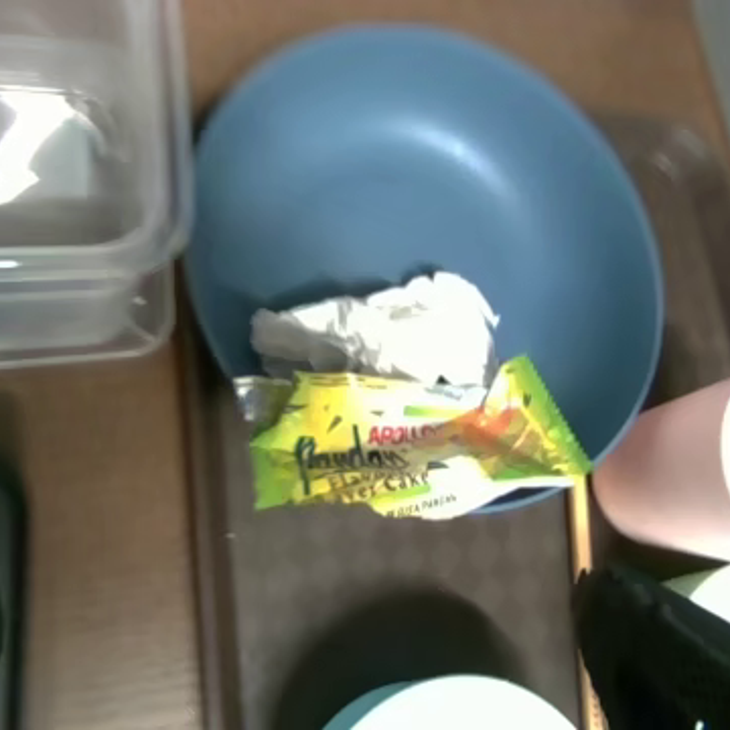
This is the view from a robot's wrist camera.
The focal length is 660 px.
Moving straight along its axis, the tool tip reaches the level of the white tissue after 17 cm.
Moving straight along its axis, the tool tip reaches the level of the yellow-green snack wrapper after 12 cm.
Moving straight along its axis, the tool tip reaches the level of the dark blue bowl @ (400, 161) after 25 cm.
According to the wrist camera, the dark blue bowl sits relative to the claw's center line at 2 cm up.
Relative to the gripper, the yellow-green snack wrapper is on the right.
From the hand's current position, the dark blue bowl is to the right.
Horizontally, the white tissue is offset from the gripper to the right.
